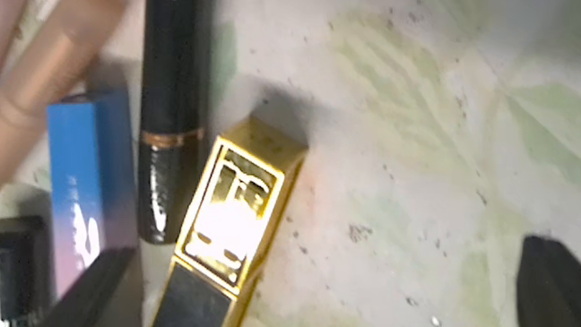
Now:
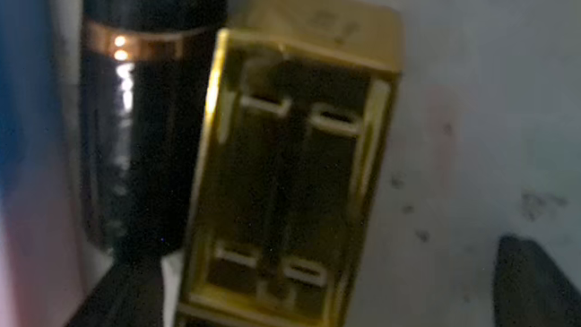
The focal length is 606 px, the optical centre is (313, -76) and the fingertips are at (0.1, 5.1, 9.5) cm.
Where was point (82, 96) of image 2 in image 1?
[140, 168]
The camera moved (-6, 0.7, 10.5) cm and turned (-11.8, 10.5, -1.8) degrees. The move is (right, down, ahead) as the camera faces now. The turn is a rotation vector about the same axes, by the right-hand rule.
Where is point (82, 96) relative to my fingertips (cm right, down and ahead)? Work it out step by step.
Match in image 1: (140, 168)
Lens distortion: small
Without the rotation = (140, 168) rotated by (11.8, -10.5, 1.8) degrees = (20, 37)
Parallax in x = 20 - 82 = -62 px
Pixels from centre = 20 - 313 = -293 px
Depth = (focal length · move right - pixels from centre · move ahead) / parallax = (606 · (-6) - (-293) · 10.5) / (-62) = (-3636 - (-3076.5)) / (-62) = -559.5 / (-62) = 9.0 cm
Right of the camera ≈ -3.4 cm
Down from the camera ≈ 2.4 cm
From the fingertips = (right, down, depth) - fingertips = (-3.4, 2.4, 9.0) - (0.1, 5.1, 9.5) = (-3.5, -2.7, -0.5) cm
Would closing now pinch that exact spot? no
